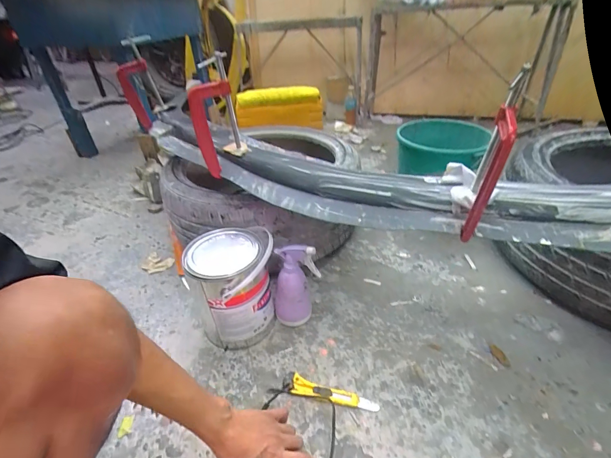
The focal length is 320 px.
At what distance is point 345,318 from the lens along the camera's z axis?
0.754 m

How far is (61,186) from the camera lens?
140.8cm

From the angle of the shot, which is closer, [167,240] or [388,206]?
[388,206]

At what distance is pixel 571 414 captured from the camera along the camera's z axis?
0.564 m

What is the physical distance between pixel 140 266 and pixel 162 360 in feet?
1.995

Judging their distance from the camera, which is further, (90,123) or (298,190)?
(90,123)

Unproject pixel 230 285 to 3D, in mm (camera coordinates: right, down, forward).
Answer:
(-137, 104, 592)

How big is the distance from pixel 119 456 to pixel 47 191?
4.023 ft

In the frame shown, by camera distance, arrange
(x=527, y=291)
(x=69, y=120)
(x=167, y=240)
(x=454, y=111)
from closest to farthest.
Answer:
(x=527, y=291), (x=167, y=240), (x=69, y=120), (x=454, y=111)

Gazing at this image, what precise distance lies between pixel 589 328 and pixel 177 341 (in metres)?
0.897

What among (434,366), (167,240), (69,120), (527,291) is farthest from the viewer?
(69,120)

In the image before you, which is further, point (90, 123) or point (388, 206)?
point (90, 123)

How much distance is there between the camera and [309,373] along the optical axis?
25.50 inches

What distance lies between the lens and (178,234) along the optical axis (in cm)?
86.8

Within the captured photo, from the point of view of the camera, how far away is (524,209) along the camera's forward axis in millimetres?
515

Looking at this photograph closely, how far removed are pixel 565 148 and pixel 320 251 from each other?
0.769 meters

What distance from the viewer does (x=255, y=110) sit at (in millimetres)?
1405

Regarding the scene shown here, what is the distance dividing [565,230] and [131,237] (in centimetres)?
111.2

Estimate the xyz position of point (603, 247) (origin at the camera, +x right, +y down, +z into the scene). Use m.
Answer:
(0.451, 0.027, 0.490)

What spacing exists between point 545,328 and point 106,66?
267.1cm

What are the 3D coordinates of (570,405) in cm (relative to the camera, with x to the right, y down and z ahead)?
(47.1, 31.4, 57.5)

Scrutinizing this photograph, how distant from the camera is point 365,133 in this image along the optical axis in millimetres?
1791

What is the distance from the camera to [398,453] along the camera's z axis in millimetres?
524
